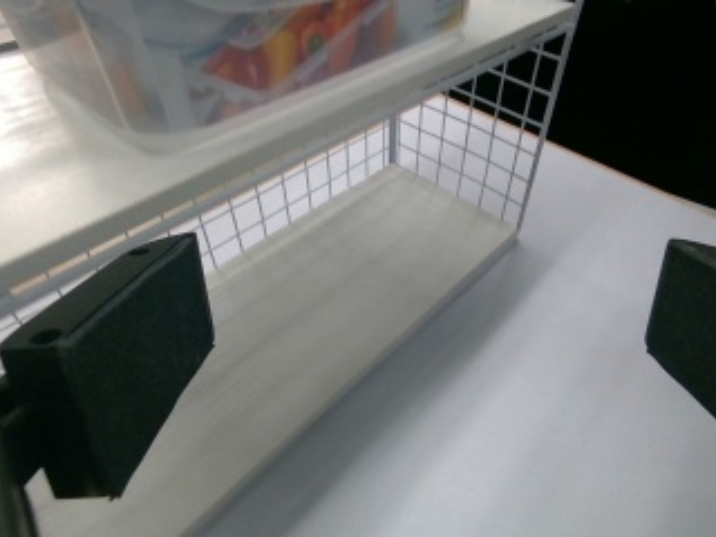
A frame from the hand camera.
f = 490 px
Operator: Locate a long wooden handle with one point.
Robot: not in the image
Operator: Please tell me the depth of point (450, 155) as seen from the camera.
Robot: 53.5 centimeters
Operator: Find the box and give the pixel.
Robot: (224, 57)
Operator: Tell me the distance from the viewpoint to point (424, 332).
Robot: 36.8 centimeters
